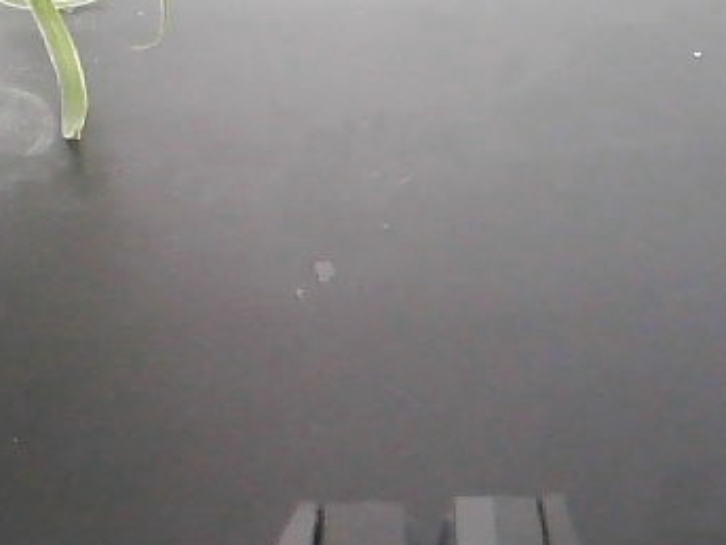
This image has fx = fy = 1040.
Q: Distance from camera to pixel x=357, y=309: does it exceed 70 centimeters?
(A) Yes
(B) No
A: (B)
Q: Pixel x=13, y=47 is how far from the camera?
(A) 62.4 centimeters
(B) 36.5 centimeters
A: (A)
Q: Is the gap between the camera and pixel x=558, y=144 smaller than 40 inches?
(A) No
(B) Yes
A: (B)
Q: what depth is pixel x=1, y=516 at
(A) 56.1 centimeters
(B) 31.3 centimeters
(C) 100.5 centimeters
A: (B)
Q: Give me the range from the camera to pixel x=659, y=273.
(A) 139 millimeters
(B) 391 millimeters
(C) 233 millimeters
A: (B)
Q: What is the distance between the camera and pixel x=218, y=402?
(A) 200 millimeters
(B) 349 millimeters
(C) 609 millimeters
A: (B)
